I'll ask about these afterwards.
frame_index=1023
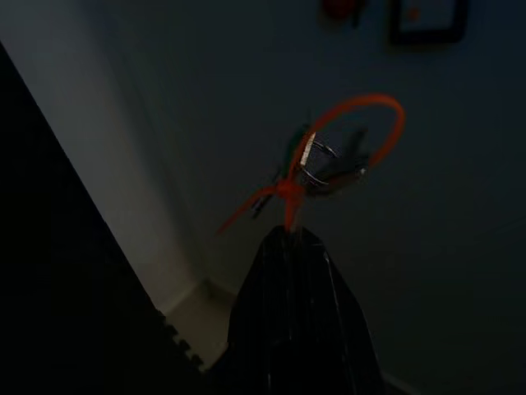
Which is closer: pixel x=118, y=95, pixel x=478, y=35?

Pixel x=478, y=35

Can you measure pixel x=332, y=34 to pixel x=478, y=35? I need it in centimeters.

14.9 cm

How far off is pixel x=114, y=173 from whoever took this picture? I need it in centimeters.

82.4 cm

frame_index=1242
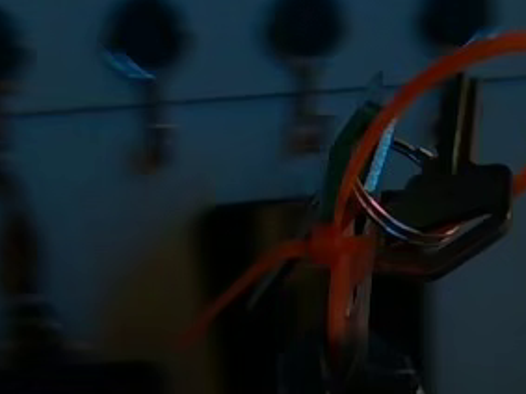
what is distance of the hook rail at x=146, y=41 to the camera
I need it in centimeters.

17.8 cm

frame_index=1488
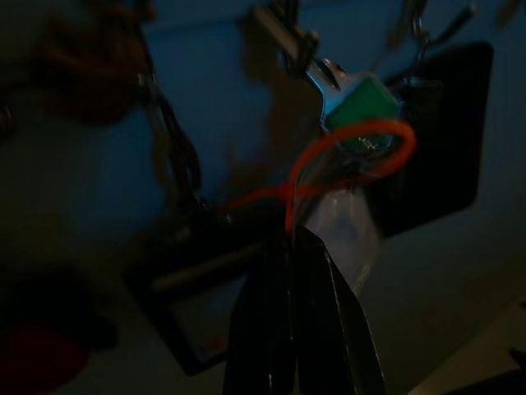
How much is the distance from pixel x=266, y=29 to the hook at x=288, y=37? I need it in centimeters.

0.6 cm

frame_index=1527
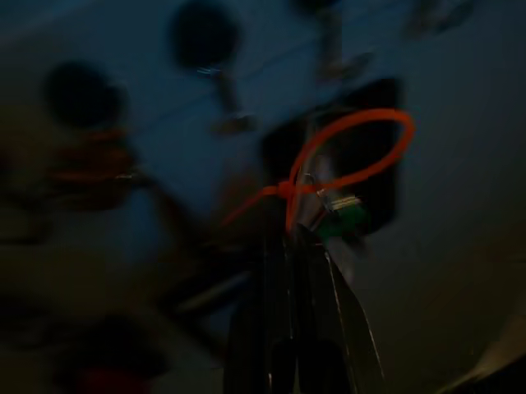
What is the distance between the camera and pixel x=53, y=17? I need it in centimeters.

8.8 cm

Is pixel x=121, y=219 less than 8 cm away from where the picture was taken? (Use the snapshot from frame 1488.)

No

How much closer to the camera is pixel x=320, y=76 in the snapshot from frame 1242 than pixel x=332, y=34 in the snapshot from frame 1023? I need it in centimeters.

19.7 cm

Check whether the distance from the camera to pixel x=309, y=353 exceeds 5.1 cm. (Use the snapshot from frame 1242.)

Yes

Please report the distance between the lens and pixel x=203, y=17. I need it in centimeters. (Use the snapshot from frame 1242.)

17.9 cm

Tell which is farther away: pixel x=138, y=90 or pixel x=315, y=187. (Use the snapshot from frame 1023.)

Pixel x=138, y=90

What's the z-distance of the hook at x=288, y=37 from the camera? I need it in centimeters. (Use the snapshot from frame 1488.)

8.9 cm

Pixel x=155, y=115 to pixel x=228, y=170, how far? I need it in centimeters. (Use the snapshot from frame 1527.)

3.4 cm

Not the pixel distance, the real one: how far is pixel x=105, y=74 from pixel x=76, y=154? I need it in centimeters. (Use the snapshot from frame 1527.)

2.8 cm

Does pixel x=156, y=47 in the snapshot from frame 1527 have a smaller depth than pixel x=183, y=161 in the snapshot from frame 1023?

Yes

